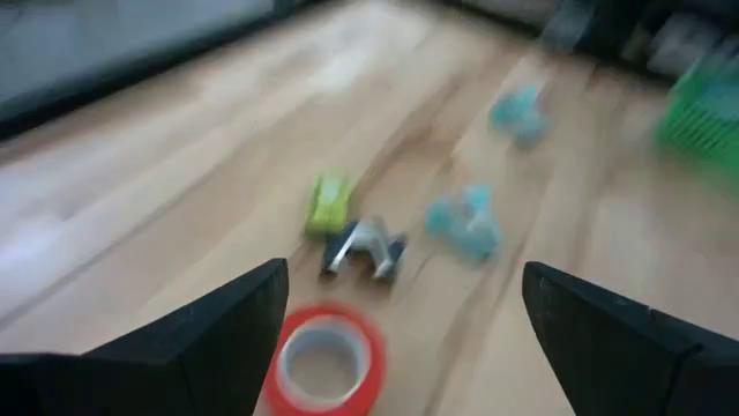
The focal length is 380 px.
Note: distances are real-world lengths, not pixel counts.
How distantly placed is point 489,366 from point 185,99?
1.152ft

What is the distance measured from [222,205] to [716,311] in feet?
1.212

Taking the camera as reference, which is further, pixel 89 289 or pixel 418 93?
pixel 418 93

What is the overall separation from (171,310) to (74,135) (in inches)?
7.88

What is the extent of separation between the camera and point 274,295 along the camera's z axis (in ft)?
0.312

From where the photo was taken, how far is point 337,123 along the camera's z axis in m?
0.365

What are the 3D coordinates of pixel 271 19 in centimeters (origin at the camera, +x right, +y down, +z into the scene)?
(-13.8, -26.3, 50.8)

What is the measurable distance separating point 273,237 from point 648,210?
32.4 centimetres

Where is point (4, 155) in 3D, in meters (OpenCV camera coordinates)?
(-0.285, -0.044, 0.287)

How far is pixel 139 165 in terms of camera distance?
0.973 ft

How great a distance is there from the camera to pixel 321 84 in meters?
0.407

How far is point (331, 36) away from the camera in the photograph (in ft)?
1.609

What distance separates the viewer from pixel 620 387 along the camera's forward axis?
7.0cm

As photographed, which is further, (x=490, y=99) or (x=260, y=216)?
(x=490, y=99)

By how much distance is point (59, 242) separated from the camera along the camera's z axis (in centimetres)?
24.3

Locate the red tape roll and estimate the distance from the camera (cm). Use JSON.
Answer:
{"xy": [321, 363], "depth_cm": 21.1}

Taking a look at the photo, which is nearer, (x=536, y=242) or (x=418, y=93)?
(x=536, y=242)

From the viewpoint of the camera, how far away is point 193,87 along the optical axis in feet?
1.239
